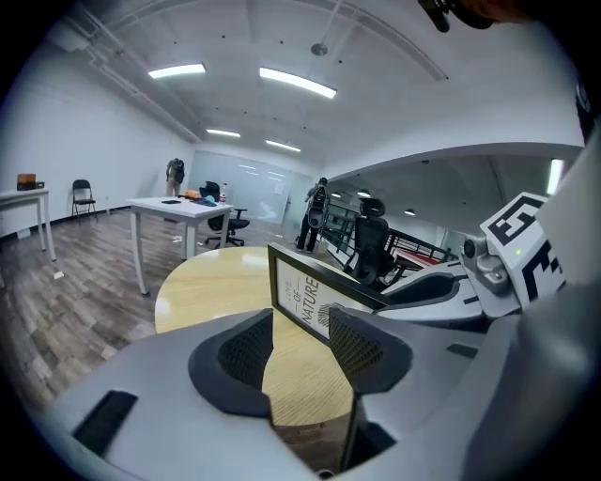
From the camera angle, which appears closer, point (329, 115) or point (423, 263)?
point (423, 263)

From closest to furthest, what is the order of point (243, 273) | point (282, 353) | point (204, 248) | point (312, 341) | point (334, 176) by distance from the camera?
point (282, 353), point (312, 341), point (243, 273), point (204, 248), point (334, 176)

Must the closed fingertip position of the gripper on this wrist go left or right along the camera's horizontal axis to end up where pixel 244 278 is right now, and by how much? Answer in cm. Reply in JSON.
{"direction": "left", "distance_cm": 16.5}

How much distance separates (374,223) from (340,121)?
402.0cm

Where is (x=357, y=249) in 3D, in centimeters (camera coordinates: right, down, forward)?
(54.9, 9.7, 134.7)

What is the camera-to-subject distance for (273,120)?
4.133 metres

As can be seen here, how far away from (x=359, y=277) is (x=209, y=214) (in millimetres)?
1386

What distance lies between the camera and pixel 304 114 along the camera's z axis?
3443 millimetres

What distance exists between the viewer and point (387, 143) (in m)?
2.093

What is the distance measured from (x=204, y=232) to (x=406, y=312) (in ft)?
10.905

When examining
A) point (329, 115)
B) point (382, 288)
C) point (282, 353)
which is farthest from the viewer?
point (329, 115)

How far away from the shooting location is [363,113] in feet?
8.796

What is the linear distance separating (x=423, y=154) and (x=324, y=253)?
275.6 centimetres

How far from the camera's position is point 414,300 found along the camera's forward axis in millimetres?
131

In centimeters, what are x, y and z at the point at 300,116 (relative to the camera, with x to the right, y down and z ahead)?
(-5.4, -386.6, 365.1)

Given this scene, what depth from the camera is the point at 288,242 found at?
362.4 cm

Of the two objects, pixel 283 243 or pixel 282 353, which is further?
pixel 283 243

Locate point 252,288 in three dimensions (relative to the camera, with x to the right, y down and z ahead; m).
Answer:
(-0.125, 0.124, 0.336)

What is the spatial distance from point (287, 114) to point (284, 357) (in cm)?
538.1

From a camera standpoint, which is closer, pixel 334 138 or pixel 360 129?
pixel 360 129

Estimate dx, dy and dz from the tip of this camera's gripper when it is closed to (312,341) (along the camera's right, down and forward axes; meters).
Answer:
(0.011, 0.129, 0.112)

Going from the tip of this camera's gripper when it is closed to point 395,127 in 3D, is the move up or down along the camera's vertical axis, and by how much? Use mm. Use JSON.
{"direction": "up", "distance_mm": 2068}

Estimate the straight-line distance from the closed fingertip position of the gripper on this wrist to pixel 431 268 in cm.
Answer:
15.5

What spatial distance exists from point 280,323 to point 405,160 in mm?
2716

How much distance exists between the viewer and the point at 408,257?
1731mm

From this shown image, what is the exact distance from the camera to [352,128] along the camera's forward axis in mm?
3417

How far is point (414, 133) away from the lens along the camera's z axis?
1.502m
